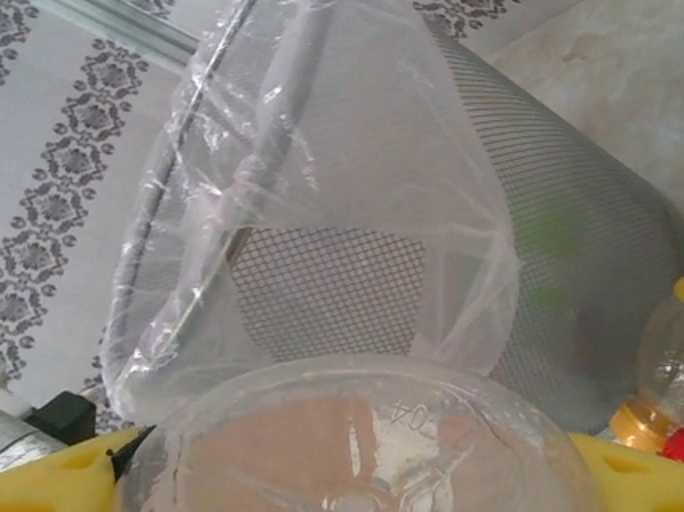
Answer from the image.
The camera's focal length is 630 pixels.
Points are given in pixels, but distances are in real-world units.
direct distance point (369, 220)–point (495, 503): 160 millimetres
sensor-to-point (561, 303) distance: 308 millimetres
point (561, 303)–point (590, 143) distance: 106 millimetres
